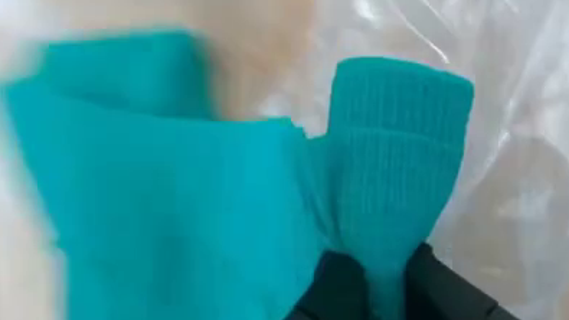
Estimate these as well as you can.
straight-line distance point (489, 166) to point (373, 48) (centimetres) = 7
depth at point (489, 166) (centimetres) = 18
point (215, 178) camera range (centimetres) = 21
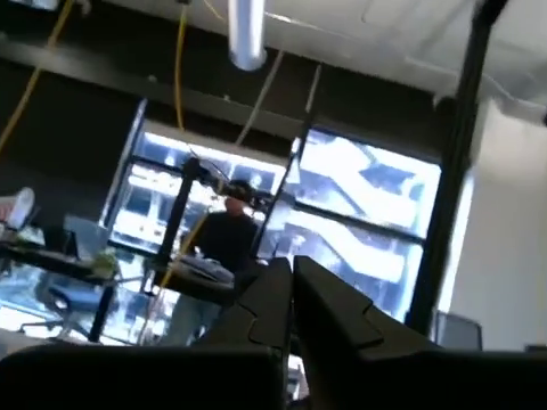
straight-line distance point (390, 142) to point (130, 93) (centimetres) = 229
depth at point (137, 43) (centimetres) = 312
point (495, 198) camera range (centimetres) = 300
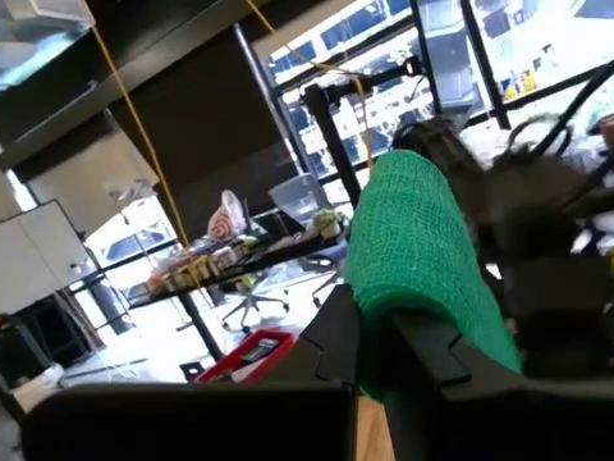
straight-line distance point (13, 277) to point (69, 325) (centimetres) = 82
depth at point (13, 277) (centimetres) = 397
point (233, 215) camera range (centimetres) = 358
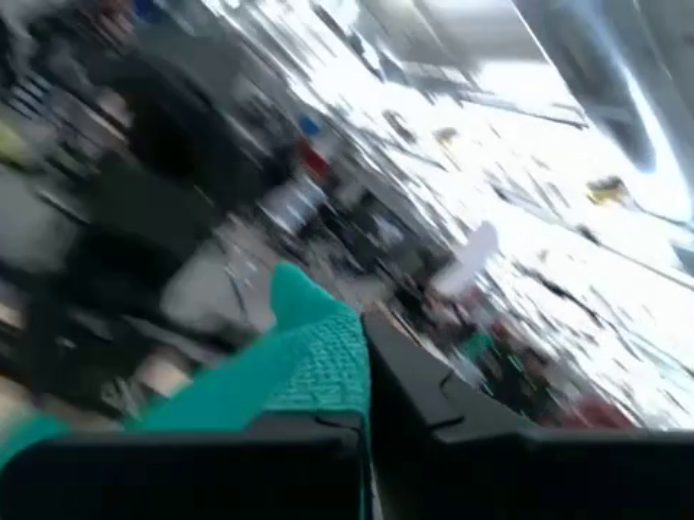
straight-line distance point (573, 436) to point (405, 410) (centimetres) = 3
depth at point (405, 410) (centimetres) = 7
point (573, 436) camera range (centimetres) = 4
